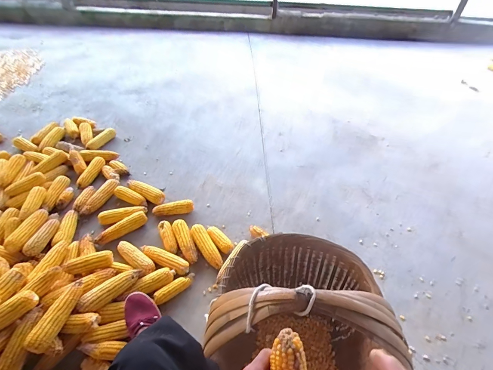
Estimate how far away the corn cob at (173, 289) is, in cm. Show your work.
Edge pixels: (153, 300), (194, 274)
True span ≈ 15.1 cm
Span in pixels = √((194 - 153)² + (300 - 274)²) = 49 px
Focal length ≈ 280 px
Depth = focal length × true span / span in pixels = 280 × 15.1 / 49 = 86.3 cm
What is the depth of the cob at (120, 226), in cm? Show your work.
Edge pixels: (94, 242), (146, 216)
True span ≈ 20.9 cm
Span in pixels = √((146 - 94)² + (242 - 216)²) = 58 px
Depth = focal length × true span / span in pixels = 280 × 20.9 / 58 = 100.9 cm
